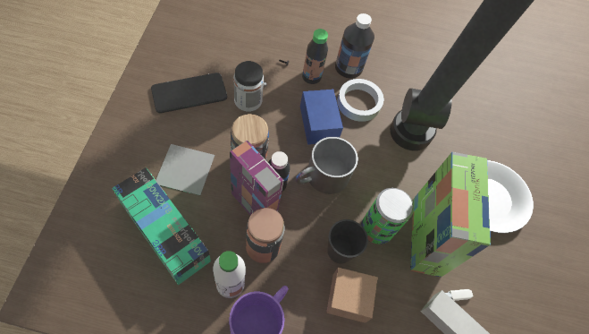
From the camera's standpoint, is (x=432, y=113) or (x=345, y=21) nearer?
(x=432, y=113)

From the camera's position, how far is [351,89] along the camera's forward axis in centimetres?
105.9

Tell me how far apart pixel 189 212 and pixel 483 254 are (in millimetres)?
579

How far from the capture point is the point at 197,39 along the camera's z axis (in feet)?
3.56

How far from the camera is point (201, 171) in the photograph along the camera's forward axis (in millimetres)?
921

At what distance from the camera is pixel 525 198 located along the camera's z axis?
3.136ft

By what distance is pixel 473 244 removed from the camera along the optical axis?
713 millimetres

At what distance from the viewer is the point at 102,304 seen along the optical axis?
2.569 ft

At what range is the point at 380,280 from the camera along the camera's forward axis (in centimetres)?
85.8

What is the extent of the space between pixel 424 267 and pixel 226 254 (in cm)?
37.3

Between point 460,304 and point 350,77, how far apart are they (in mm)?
539

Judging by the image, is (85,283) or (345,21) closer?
(85,283)

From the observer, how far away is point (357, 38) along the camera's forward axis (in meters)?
0.98

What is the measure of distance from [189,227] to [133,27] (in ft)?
5.74

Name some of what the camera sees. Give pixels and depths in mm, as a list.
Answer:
- plug [460, 295]: 850 mm
- can [387, 215]: 787 mm
- box [320, 115]: 951 mm

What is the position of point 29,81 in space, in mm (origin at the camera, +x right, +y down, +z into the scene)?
(-1202, -386, 2016)

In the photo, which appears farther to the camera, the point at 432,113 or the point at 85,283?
the point at 432,113

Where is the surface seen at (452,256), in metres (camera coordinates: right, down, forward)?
(0.262, 0.149, 0.773)
